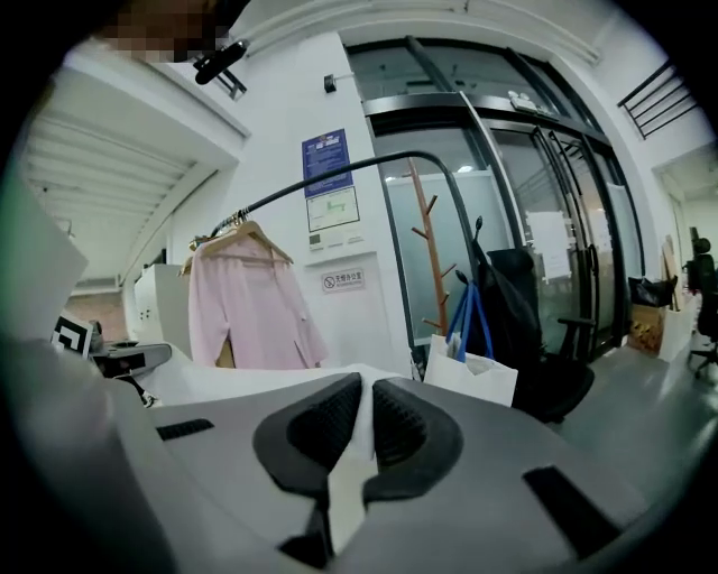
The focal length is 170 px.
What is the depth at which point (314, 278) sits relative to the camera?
3.236ft

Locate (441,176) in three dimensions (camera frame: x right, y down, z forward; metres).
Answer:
(0.618, -0.897, 1.123)

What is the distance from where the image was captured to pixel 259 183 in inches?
39.45

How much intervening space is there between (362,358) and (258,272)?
2.337ft

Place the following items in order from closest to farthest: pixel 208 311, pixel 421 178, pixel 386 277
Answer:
pixel 208 311 < pixel 386 277 < pixel 421 178

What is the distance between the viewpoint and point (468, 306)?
393 mm

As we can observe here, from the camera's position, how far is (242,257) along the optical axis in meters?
0.519

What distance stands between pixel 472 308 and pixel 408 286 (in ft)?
2.733

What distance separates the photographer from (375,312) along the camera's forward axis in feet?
3.049

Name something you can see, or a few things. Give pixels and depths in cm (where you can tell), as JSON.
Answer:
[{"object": "wooden coat stand", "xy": [432, 247], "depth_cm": 70.3}, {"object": "pink shirt", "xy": [247, 308], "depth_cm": 49.1}, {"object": "white strip", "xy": [358, 443]}, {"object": "dark chair", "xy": [560, 381]}]

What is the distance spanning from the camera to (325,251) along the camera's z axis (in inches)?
36.27

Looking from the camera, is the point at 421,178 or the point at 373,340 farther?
the point at 421,178

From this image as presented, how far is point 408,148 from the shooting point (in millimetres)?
1198

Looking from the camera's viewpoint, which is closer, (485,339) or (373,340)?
(485,339)

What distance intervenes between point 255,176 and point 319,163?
1.810 ft

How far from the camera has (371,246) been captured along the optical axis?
877 millimetres

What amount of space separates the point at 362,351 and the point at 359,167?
887 millimetres

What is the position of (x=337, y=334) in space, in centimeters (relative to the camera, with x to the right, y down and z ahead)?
(-15.2, 26.3, 98.2)
